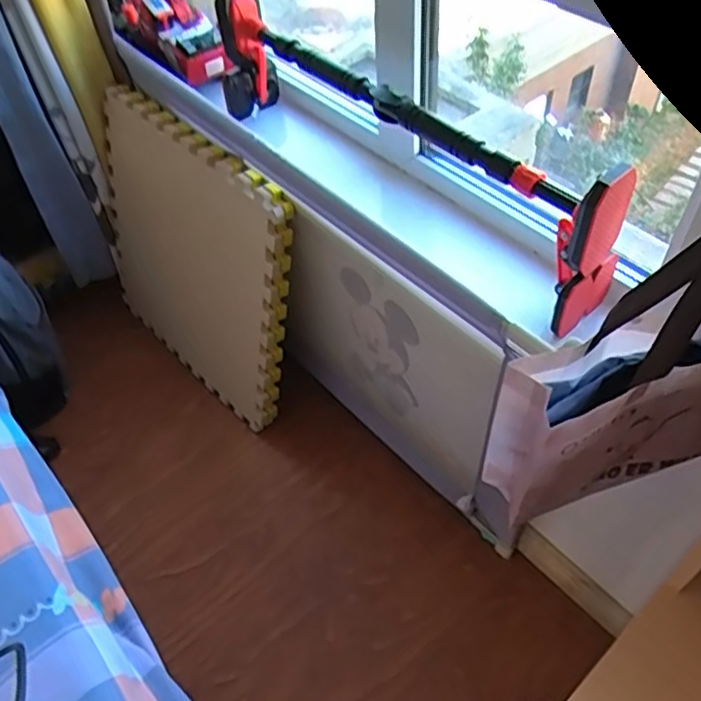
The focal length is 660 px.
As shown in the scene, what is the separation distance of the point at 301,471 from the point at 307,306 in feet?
1.287

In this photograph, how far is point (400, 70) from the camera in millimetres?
1045

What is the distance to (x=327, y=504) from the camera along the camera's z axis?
4.780 ft

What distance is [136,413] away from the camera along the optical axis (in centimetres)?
167.0

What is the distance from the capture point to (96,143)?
1.556 metres

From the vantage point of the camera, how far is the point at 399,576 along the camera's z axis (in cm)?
140.7

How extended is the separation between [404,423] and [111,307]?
972 mm

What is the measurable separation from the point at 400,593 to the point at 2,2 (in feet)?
4.681

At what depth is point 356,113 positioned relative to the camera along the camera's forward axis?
1.266 m

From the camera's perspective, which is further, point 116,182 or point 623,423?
point 116,182

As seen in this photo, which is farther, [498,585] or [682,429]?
[498,585]

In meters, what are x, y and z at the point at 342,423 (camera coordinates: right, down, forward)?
(-0.016, 0.166, 1.501)

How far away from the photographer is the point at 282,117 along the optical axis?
141.7cm

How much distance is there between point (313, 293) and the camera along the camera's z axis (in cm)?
132.1

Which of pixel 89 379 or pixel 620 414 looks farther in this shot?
pixel 89 379

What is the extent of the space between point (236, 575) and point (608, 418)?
99.7cm

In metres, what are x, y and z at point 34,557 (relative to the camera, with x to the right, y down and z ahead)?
(-0.416, 0.273, 0.885)

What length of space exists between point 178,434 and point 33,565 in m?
0.743

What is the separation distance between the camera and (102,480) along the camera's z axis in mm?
1536

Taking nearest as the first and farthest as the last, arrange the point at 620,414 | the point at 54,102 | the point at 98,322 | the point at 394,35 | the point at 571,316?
1. the point at 620,414
2. the point at 571,316
3. the point at 394,35
4. the point at 54,102
5. the point at 98,322

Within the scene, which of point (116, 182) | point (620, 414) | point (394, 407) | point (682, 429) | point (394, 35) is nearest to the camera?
point (620, 414)

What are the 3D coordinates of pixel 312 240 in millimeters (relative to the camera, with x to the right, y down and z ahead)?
(-71, -210, 1265)

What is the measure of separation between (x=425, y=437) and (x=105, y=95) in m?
1.048
